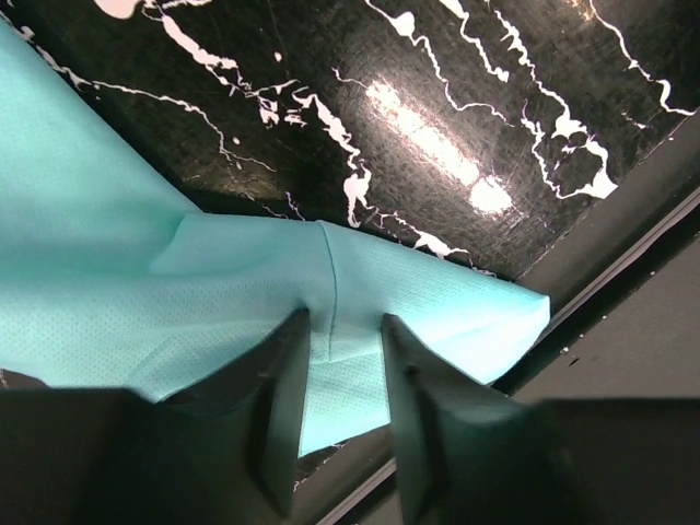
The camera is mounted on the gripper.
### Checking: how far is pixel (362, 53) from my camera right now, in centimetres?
approx. 14.2 cm

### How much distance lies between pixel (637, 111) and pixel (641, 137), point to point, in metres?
approx. 0.010 m

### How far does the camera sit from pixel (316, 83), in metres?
approx. 0.146 m

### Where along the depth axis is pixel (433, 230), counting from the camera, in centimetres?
approx. 17.0 cm

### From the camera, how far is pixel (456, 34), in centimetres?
approx. 14.2 cm

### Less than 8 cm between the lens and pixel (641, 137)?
no

